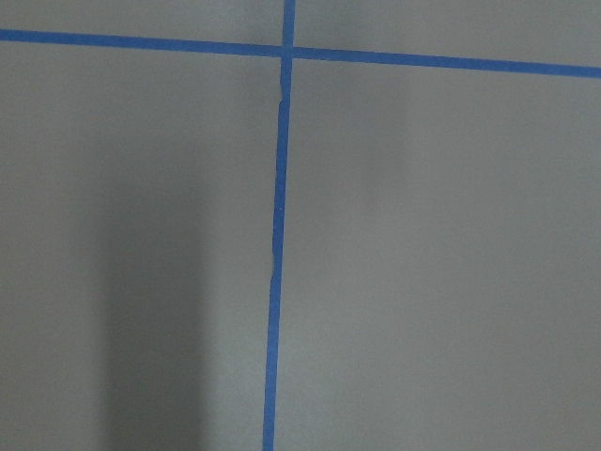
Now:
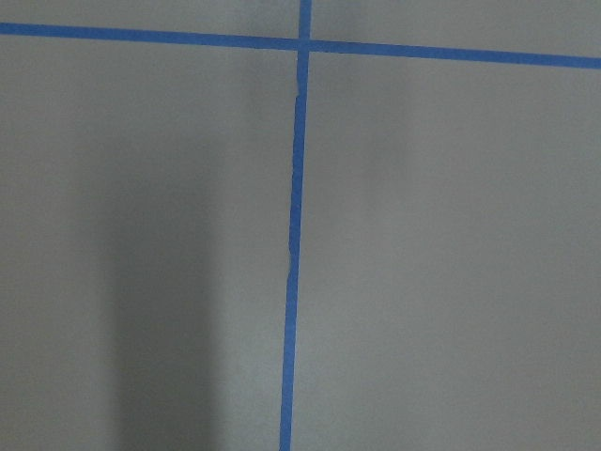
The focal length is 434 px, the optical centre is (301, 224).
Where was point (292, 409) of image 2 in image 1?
[275, 409]
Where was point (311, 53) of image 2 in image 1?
[294, 59]
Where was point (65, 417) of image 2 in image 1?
[50, 417]
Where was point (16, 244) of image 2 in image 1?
[4, 246]
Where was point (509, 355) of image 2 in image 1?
[489, 356]
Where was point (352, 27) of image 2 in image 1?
[335, 35]
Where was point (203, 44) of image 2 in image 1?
[189, 51]
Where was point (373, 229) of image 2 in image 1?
[355, 232]
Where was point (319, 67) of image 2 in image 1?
[303, 73]
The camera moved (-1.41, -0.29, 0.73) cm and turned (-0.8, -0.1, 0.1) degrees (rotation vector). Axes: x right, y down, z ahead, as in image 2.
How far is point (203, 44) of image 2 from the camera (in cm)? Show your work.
In image 1: (189, 51)
Lens distortion: small
Corrected for the turn = (189, 51) rotated by (0.8, 0.1, -0.1) degrees = (189, 44)
Disparity in x = 189 − 203 = -14 px
Pixels from centre = 189 − 301 = -112 px
Depth = (focal length × move right − pixels from centre × move ahead) / disparity = (434 × (-1.41) − (-112) × 0.73) / (-14) = (-611.94 − (-81.76)) / (-14) = -530.18 / (-14) = 37.9 cm
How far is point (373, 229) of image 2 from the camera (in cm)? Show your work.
In image 1: (355, 232)
Lens distortion: small
Corrected for the turn = (355, 232) rotated by (0.8, 0.1, -0.1) degrees = (356, 226)
Disparity in x = 356 − 373 = -17 px
Pixels from centre = 356 − 301 = 55 px
Depth = (focal length × move right − pixels from centre × move ahead) / disparity = (434 × (-1.41) − 55 × 0.73) / (-17) = (-611.94 − 40.15) / (-17) = -652.09 / (-17) = 38.4 cm
